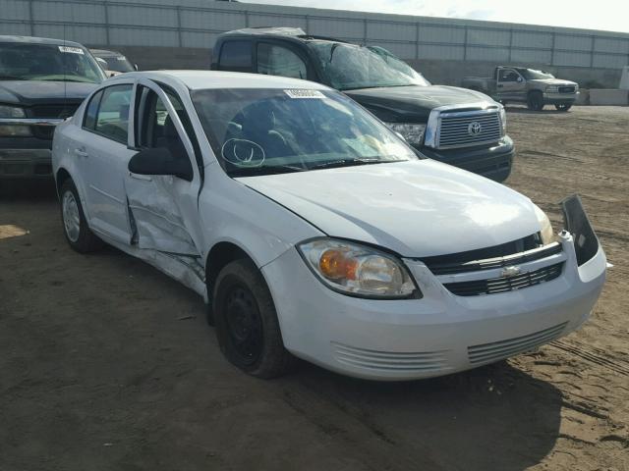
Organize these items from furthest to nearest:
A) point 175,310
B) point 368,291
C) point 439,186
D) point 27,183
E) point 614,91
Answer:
point 614,91 → point 27,183 → point 175,310 → point 439,186 → point 368,291

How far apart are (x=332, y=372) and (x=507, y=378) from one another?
98cm

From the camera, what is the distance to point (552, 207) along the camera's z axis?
888 cm

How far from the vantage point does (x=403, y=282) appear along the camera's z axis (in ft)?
11.1

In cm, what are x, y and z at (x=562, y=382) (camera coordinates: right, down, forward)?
(137, 81, 398)

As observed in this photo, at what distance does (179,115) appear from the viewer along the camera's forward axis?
15.4 feet

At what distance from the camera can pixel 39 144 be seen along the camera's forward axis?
827 cm

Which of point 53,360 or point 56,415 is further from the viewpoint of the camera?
point 53,360

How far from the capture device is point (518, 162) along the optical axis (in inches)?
506

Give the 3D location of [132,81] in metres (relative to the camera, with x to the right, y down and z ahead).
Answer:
(-1.39, -1.17, 5.49)

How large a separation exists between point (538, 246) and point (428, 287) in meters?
0.78

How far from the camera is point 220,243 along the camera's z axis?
13.4 ft

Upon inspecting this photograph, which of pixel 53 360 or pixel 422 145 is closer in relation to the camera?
pixel 53 360

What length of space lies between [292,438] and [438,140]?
192 inches

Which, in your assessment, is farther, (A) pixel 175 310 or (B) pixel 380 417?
(A) pixel 175 310

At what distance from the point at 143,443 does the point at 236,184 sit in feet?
4.94

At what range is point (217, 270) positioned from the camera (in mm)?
4258

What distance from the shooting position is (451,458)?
322 cm

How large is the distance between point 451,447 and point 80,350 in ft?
7.67

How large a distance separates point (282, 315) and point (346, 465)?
82cm

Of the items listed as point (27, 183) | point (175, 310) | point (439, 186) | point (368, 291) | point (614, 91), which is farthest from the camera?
point (614, 91)

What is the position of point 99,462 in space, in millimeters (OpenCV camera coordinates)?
(-949, 1005, 3193)

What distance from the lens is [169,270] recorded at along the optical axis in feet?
16.1
